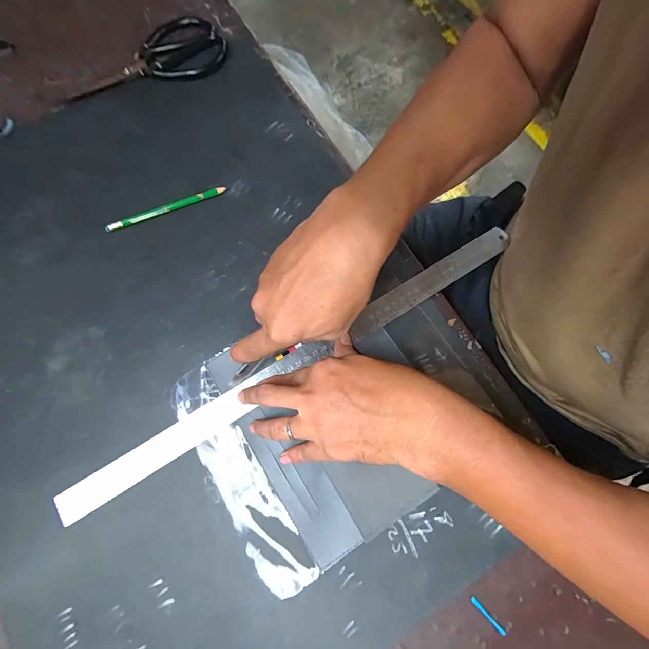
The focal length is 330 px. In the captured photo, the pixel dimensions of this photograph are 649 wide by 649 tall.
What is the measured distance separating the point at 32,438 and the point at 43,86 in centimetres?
44.5

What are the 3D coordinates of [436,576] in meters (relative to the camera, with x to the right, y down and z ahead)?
(0.098, 0.220, 0.290)

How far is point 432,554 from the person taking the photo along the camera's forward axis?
294mm

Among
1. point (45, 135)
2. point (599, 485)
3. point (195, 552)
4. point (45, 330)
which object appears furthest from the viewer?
point (45, 135)

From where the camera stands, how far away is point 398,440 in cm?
22.6

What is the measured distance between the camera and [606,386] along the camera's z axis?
0.937 ft

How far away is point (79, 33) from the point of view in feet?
1.650

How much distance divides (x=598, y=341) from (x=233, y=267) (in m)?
0.346

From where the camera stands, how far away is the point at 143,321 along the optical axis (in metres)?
0.349

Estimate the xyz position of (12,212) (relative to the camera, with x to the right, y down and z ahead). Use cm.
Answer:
(-36.3, -13.0, 38.5)

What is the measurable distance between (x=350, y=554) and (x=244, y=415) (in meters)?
0.155

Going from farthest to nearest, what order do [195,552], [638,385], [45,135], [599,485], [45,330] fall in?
[45,135] → [45,330] → [195,552] → [638,385] → [599,485]

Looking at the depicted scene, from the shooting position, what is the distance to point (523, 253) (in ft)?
1.047

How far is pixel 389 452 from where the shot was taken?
23.2 centimetres

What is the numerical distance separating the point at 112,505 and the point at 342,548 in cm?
21.0

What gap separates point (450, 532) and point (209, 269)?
1.151 ft

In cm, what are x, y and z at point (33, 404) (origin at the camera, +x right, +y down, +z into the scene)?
(-28.5, 7.9, 32.5)

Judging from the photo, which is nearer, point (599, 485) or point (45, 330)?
point (599, 485)

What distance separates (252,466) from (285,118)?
40.8 centimetres

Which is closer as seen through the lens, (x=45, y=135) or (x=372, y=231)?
(x=372, y=231)

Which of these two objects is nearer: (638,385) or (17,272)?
(638,385)

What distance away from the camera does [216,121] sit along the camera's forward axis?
0.419 meters

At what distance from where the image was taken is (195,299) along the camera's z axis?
0.357m
